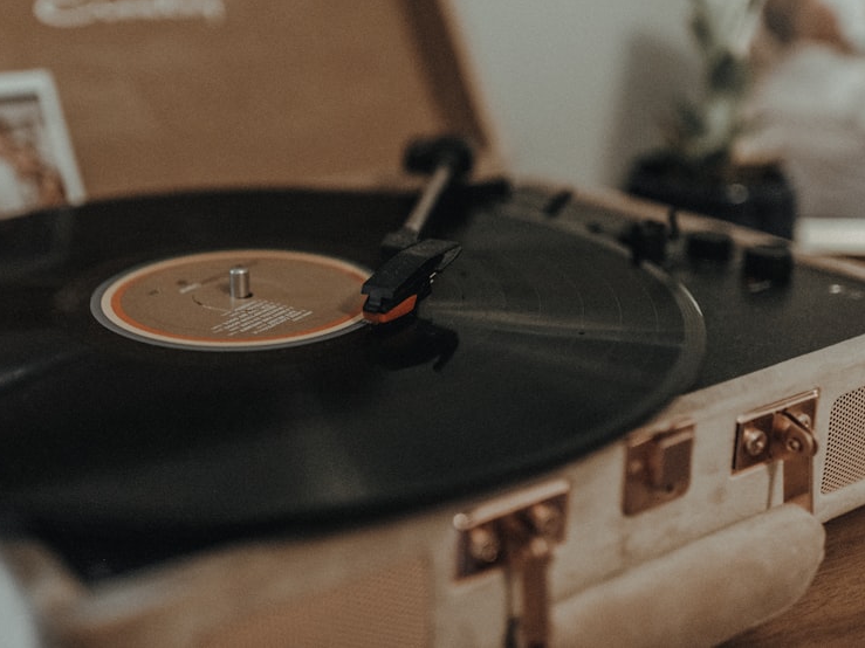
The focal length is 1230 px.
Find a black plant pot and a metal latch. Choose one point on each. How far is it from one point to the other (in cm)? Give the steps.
Black plant pot: at (719, 192), depth: about 66.6 cm
Metal latch: at (782, 443), depth: about 37.8 cm
Difference in the image plane: about 11.7 cm
Depth difference = 66.6 - 37.8 = 28.8 cm
Total distance = sqrt(difference in the image plane^2 + depth difference^2) = sqrt(11.7^2 + 28.8^2) = 31.1 cm
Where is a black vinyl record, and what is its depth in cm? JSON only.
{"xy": [218, 415], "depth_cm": 34.5}
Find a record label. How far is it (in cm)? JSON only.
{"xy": [235, 301], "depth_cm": 43.6}
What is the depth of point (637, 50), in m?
0.828
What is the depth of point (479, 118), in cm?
66.2
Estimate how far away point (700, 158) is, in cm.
73.6
